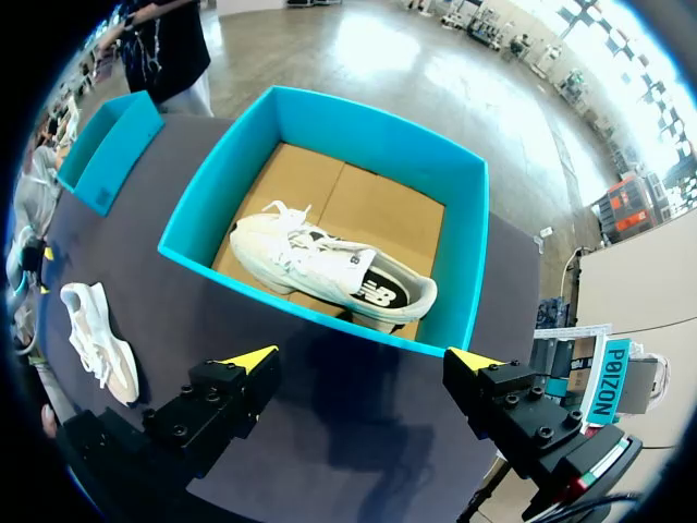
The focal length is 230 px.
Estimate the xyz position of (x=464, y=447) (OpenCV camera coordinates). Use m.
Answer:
(0.205, 0.366, 0.327)

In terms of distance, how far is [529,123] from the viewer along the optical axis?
6.971 ft

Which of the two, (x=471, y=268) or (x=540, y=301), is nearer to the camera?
(x=471, y=268)

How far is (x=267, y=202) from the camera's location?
1.173ft

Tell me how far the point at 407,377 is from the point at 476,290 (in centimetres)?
19.1

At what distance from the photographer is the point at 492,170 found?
160.8cm

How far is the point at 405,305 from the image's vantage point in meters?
0.318

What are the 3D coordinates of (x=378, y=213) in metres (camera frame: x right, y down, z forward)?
(0.025, -0.096, 0.393)

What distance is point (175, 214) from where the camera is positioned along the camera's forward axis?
0.637ft

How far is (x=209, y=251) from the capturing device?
296 mm

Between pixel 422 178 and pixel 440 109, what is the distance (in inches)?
76.69

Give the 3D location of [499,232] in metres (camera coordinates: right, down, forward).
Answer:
(0.308, -0.080, 0.453)

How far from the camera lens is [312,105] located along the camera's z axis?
291mm

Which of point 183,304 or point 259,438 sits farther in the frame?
point 183,304

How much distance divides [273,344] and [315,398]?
0.344 ft

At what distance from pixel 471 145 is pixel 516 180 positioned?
1.800 ft

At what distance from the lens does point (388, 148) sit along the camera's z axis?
34.3cm

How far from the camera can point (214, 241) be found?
301mm

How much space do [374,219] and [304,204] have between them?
0.123 metres

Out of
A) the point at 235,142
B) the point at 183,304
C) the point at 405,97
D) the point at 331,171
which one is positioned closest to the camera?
the point at 235,142

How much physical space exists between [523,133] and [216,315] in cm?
328.0

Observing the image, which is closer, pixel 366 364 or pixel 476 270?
pixel 476 270

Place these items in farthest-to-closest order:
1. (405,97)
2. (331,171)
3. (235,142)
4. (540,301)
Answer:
(405,97) > (540,301) > (331,171) > (235,142)
